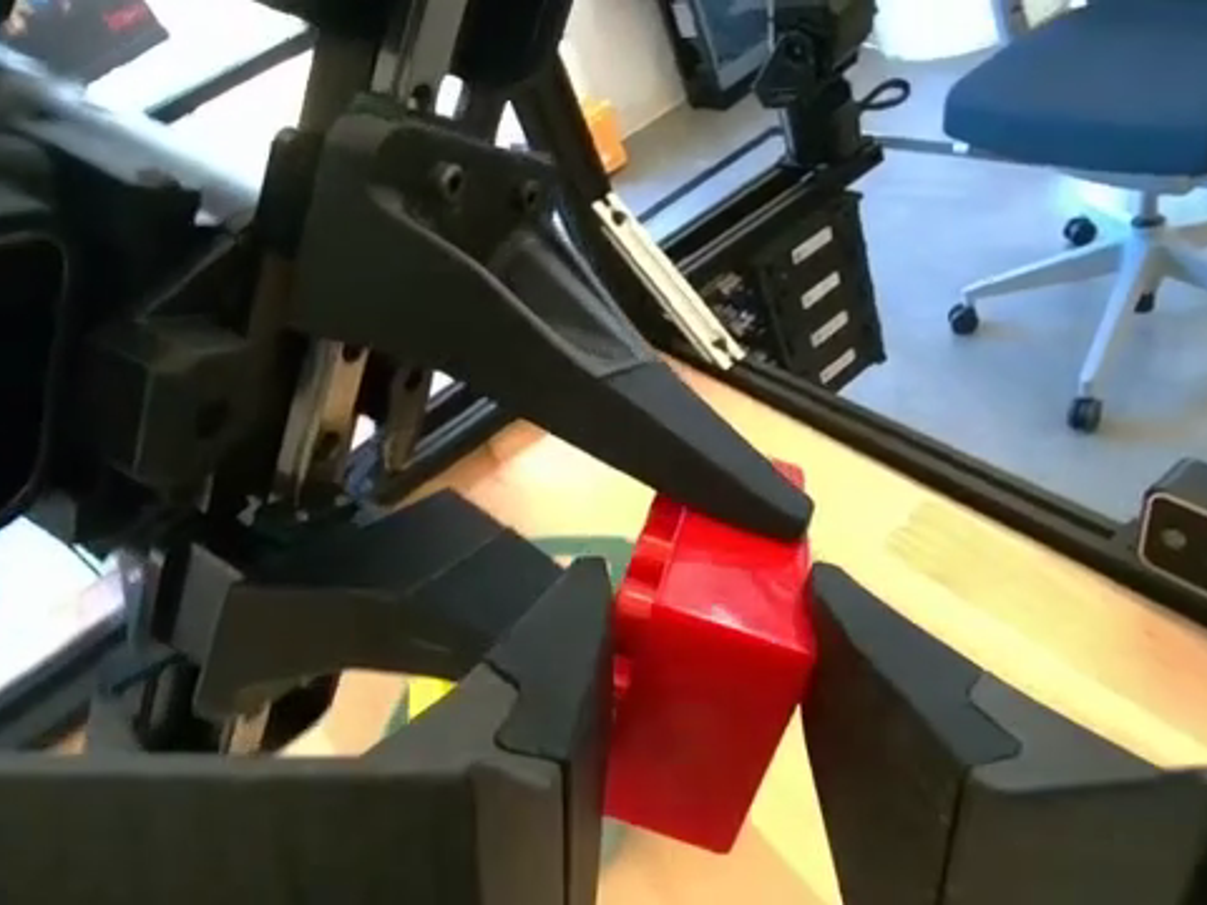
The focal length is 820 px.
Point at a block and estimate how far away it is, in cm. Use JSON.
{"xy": [705, 667], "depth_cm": 9.4}
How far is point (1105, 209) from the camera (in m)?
1.859
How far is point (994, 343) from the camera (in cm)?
175.0
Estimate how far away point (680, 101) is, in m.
3.457
